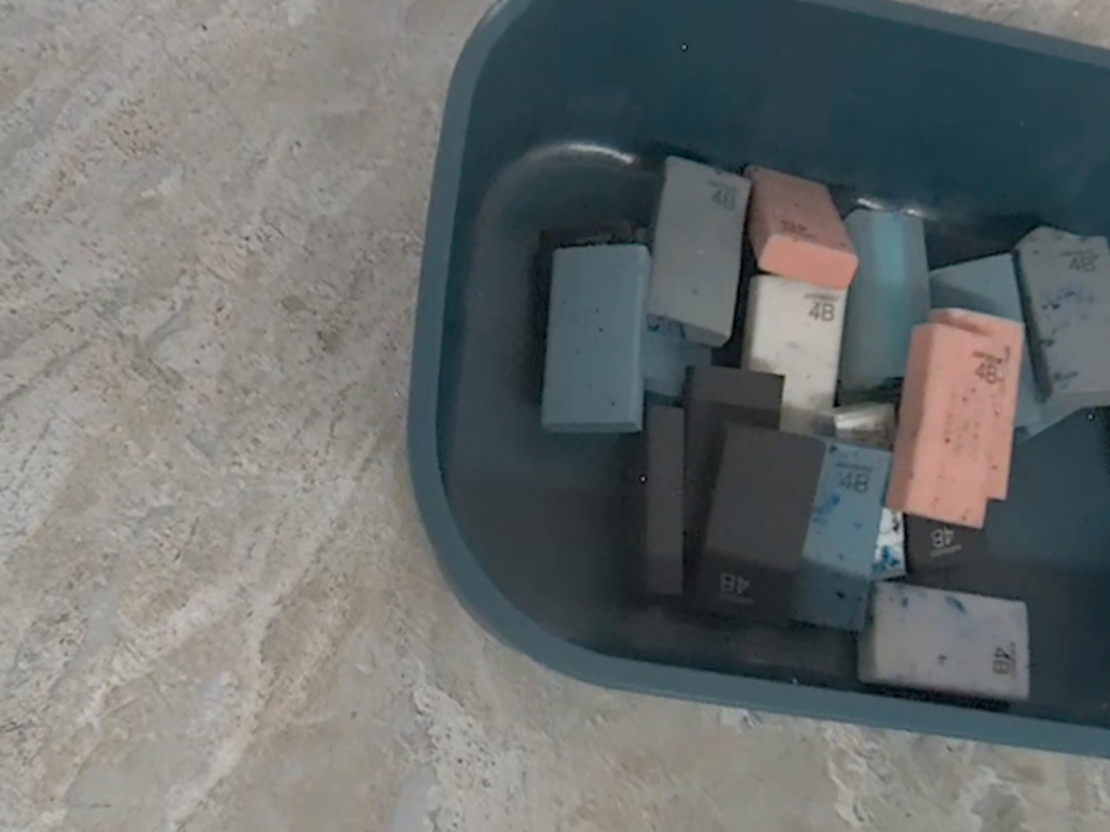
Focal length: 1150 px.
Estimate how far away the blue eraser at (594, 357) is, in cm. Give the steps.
Actual size ≈ 4.6 cm
Opposite edges: (591, 433), (600, 245)
Size in the image = √((600 - 591)² + (433 - 245)²) = 188 px
Distance from the camera = focal length · actual size / size in the image = 1150 · 4.6 / 188 = 28.1 cm
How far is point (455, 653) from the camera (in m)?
0.292
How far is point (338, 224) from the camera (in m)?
0.314
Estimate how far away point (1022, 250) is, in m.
0.319
